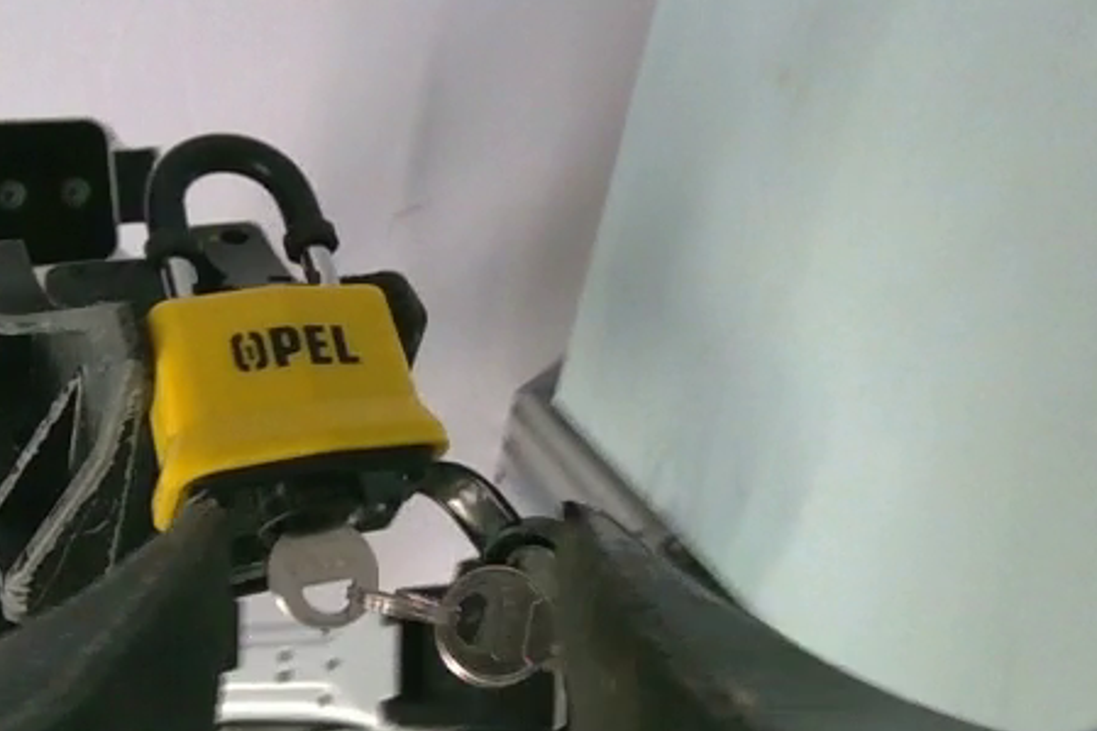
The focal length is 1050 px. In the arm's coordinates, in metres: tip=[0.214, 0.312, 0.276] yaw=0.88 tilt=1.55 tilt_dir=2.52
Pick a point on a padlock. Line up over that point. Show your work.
Padlock: at (284, 389)
Going straight down, the gripper lands: right of the image
Error right in the image ≈ -0.012 m
Error up in the image ≈ 0.029 m
Image right, in the arm's axes = (cos(yaw), sin(yaw)) = (cos(0.88), sin(0.88)) = (0.637, 0.771)
Image up, in the arm's axes = (-sin(yaw), cos(yaw)) = (-0.771, 0.637)
Move = error right × image right + error up × image up = -0.012 × (0.637, 0.771) + 0.029 × (-0.771, 0.637) = (-0.030, 0.009) m
Goal = tip + move = (0.214, 0.312) + (-0.030, 0.009) = (0.184, 0.321) m
Length of the move = √((-0.030)² + 0.009²) = 0.031 m
Lined up before moving (within 0.02 m)? 0.031 ≥ 0.02, so no
